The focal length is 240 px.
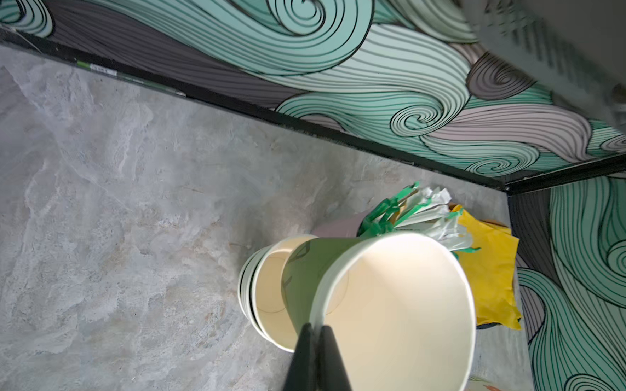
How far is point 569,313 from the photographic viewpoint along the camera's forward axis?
599 mm

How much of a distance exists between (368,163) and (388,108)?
111 mm

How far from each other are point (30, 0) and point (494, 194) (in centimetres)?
97.8

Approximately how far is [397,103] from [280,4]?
25.9 cm

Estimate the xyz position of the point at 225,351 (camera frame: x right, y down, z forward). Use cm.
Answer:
(-12.6, 21.0, 33.9)

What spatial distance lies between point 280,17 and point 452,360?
0.369 meters

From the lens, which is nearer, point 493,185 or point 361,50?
point 361,50

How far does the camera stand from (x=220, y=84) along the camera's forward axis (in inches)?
16.61

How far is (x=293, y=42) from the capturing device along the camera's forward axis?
1.133 ft

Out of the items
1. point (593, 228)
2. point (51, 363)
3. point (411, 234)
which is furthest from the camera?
point (593, 228)

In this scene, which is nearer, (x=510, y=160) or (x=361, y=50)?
(x=361, y=50)

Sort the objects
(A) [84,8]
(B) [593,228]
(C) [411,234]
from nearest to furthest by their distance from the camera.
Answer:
(C) [411,234], (A) [84,8], (B) [593,228]

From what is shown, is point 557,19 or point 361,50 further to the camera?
point 361,50

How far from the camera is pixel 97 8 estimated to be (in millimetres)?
309

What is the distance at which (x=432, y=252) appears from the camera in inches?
4.56

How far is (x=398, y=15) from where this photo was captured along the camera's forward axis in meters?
0.303

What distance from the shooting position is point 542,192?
26.88 inches

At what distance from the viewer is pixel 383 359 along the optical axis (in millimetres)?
134

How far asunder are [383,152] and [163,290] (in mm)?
489

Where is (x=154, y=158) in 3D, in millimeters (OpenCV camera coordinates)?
(-237, -51, 357)

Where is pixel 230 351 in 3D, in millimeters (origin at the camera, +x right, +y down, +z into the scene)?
(-120, 211, 341)

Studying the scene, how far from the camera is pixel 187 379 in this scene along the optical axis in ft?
1.033

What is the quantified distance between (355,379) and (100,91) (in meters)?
0.464
